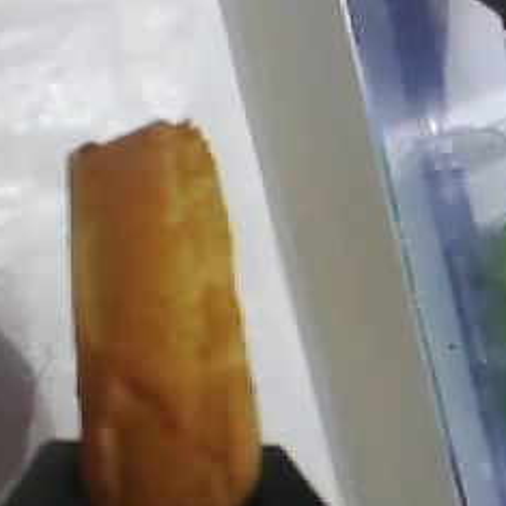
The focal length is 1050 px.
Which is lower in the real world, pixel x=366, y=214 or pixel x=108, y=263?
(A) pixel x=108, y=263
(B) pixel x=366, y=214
B
